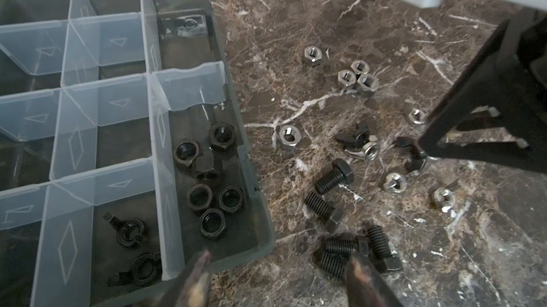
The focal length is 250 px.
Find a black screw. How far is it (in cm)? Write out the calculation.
Pixel: (341, 175)
Edge pixels: (315, 182), (351, 168)
Apparent size = √((351 − 315)² + (182 − 168)²) = 39 px
True size ≈ 3.4 cm
Depth = focal length × true size ÷ apparent size = 250 × 3.4 ÷ 39 = 21.8 cm
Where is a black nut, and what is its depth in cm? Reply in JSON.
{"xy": [212, 224], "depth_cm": 20.2}
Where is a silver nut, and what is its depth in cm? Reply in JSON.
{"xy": [311, 54], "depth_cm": 31.3}
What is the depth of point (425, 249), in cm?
21.8
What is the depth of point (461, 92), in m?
0.140
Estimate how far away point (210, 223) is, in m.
0.203
